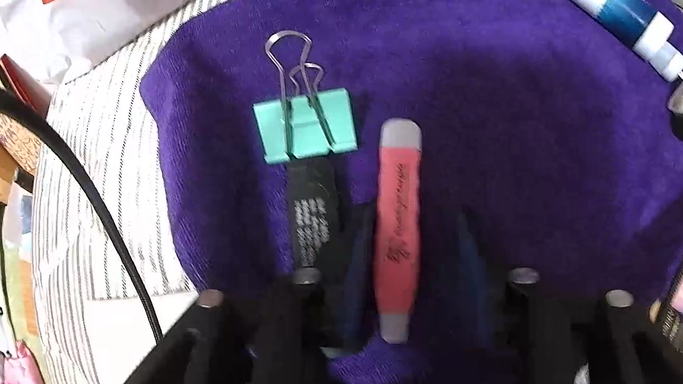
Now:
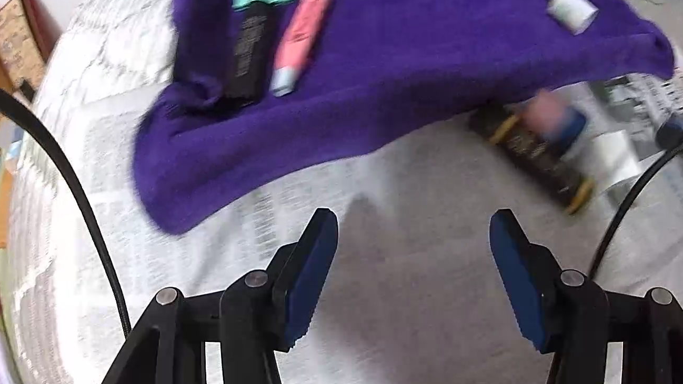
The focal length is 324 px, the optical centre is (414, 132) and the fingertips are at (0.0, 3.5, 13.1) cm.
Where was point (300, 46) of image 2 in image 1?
[408, 273]
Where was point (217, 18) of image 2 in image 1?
[241, 188]
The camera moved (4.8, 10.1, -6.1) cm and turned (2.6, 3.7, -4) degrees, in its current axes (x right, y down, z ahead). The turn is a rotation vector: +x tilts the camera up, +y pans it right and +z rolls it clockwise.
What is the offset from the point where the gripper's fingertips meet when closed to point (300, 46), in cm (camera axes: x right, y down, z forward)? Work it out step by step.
Same point in image 1: (408, 273)
Lens distortion: small
With the camera's turn undone = (408, 273) rotated by (-2.6, -3.7, 4) degrees = (376, 290)
Parallax in y = 290 - 46 = 244 px
Pixels from centre = 290 - 132 = 158 px
Depth = (focal length × move down - pixels from centre × move ahead) / parallax = (324 × 10.1 - 158 × (-6.1)) / 244 = (3272.4 - (-963.8)) / 244 = 4236.2 / 244 = 17.4 cm
Right of the camera ≈ -6.5 cm
Down from the camera ≈ -4.9 cm
From the fingertips = (right, down, depth) - fingertips = (-6.5, -4.9, 17.4) - (0.0, 3.5, 13.1) = (-6.5, -8.4, 4.3) cm
Between the fingers? no
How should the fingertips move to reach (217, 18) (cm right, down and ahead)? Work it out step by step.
Same point in image 1: (241, 188)
Lens distortion: too large to triangulate
Depth by eye ≈ 17.5 cm
Right of the camera ≈ -13.0 cm
Down from the camera ≈ -7.6 cm
From the fingertips = (right, down, depth) - fingertips = (-13.0, -7.6, 17.5) - (0.0, 3.5, 13.1) = (-13.0, -11.1, 4.4) cm
Between the fingers? no
